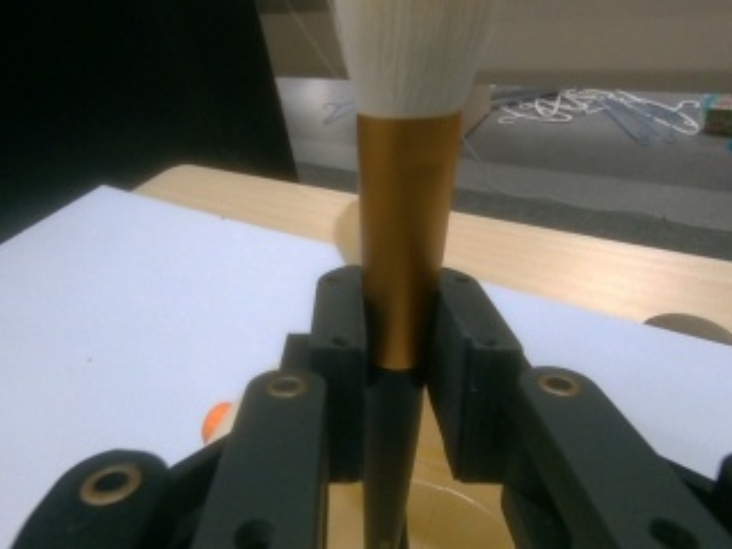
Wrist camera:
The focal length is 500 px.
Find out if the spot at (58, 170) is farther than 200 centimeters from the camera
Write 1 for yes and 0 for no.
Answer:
0
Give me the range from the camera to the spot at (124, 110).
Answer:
about 104.6 centimeters
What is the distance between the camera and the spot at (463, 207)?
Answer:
about 162.8 centimeters
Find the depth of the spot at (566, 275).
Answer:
about 33.4 centimeters
